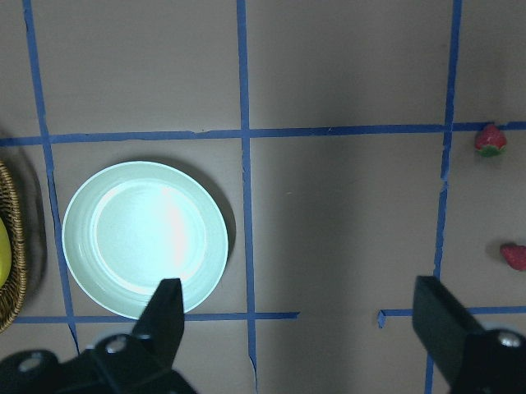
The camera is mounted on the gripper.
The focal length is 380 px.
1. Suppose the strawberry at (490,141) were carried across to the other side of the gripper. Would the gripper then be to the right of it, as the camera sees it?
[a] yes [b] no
[a] yes
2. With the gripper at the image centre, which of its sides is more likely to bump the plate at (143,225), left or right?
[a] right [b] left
[b] left
